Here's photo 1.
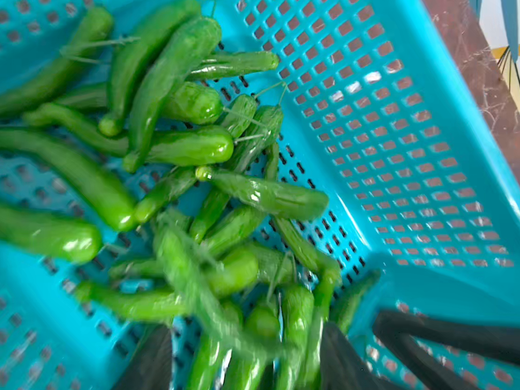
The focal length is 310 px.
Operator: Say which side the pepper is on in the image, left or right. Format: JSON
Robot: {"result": "left"}
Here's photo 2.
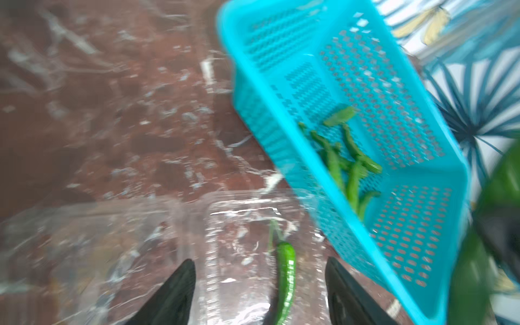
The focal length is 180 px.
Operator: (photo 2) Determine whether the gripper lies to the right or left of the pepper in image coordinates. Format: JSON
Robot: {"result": "left"}
